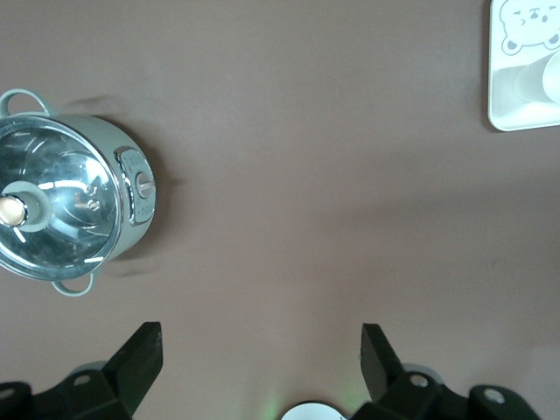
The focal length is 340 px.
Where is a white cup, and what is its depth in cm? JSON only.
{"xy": [537, 80], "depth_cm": 47.7}
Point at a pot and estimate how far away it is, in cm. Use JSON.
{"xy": [79, 184], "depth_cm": 54.7}
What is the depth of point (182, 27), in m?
0.545
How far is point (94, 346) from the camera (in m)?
0.691
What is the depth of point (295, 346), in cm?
67.3
